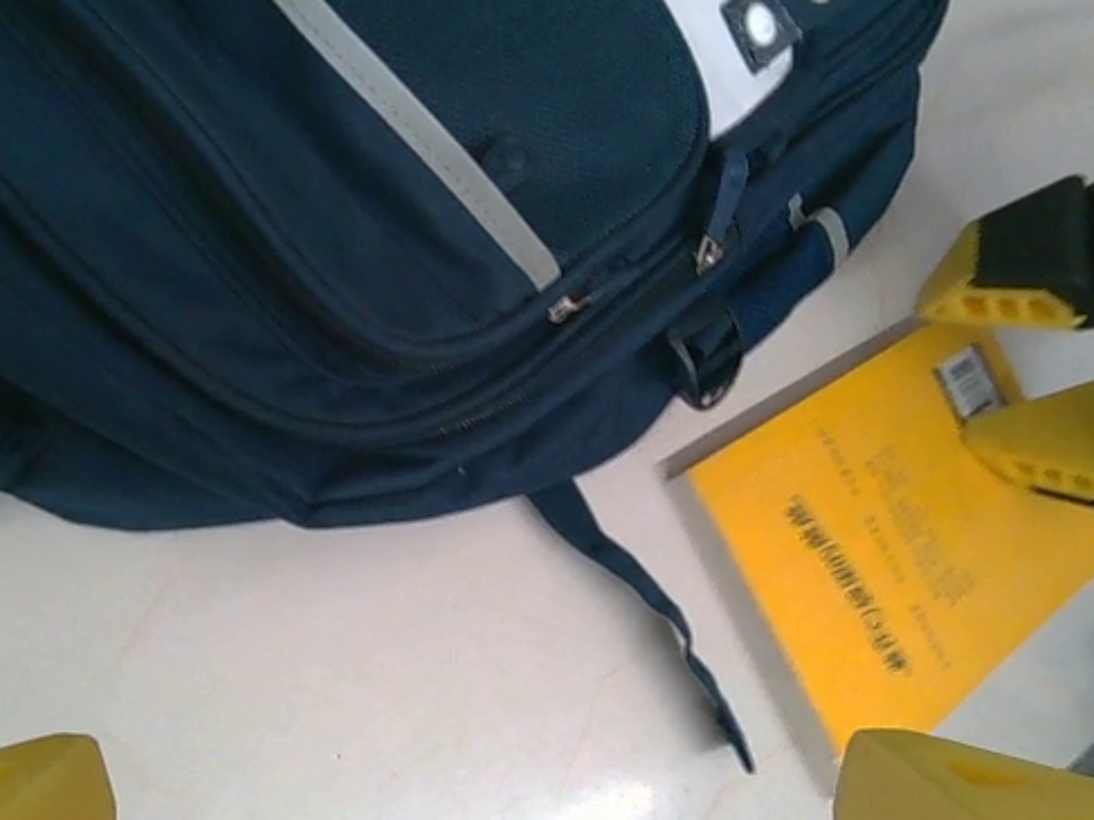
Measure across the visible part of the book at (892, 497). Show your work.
Real size ~ 14.5 cm
Edges: (828, 382), (990, 672)
Size in the image = sqrt((990 - 828)**2 + (672 - 382)**2) = 332 px
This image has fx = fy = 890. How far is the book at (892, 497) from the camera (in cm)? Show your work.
Depth = focal length * real size / size in the image = 890 * 14.5 / 332 = 38.9 cm
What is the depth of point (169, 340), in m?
0.21
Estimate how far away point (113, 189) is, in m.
0.20
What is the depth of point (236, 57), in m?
0.21
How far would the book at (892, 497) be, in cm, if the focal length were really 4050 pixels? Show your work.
Depth = focal length * real size / size in the image = 4050 * 14.5 / 332 = 176.9 cm
